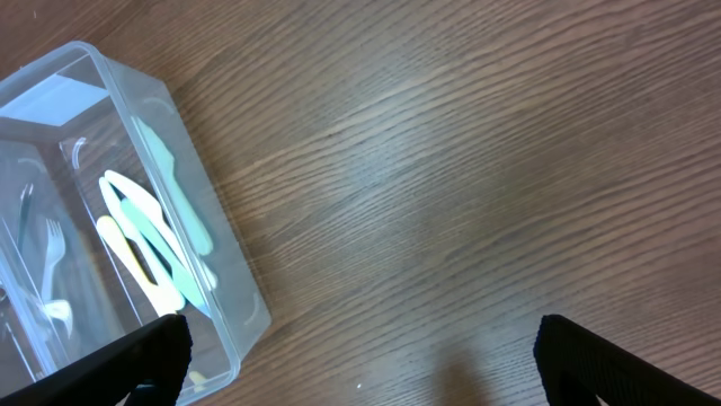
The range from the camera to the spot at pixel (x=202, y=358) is four hundred eighteen millimetres.
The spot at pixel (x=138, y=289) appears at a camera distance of four hundred twenty-five millimetres.
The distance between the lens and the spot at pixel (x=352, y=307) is three hundred seventy-nine millimetres.
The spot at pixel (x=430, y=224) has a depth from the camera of three hundred fifty-six millimetres.
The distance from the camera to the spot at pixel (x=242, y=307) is three hundred eighty-one millimetres.
